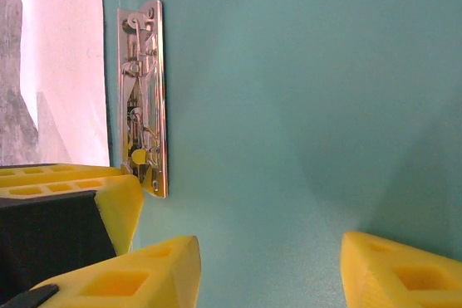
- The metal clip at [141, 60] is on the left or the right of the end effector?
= left
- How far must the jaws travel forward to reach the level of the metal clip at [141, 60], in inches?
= 3.9
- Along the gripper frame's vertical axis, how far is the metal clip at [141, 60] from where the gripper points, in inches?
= 1.2 up
